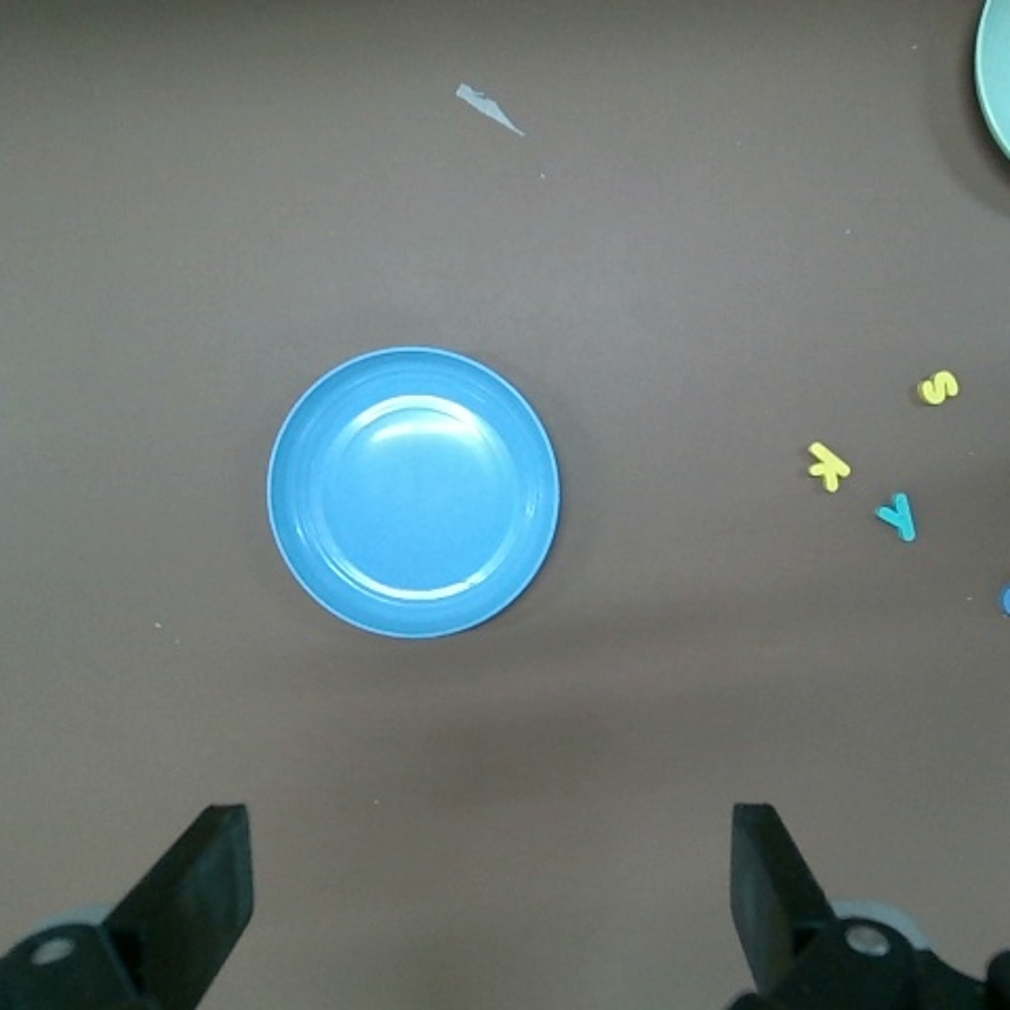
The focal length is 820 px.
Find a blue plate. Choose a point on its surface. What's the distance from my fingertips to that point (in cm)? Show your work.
Where the fingertips would meet: at (494, 822), depth ≈ 16.4 cm
Blue plate: at (415, 463), depth ≈ 56.7 cm
Ahead = object depth - fingertip depth = 56.7 - 16.4 = 40.3 cm
Right of the fingertips ≈ -8.0 cm
Down from the fingertips ≈ -9.7 cm
Straight-line distance = √(ahead² + right² + down²) = √(40.3² + (-8.0)² + (-9.7)²) = 42.2 cm
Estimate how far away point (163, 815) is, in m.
0.592
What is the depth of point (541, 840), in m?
0.598
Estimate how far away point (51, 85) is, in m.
0.547
